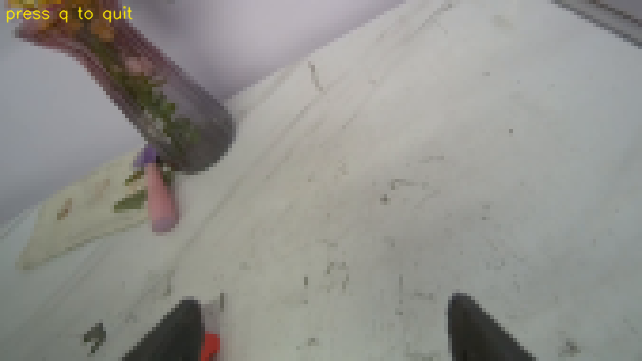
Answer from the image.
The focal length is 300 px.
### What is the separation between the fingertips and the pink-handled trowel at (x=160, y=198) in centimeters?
about 33.3 cm

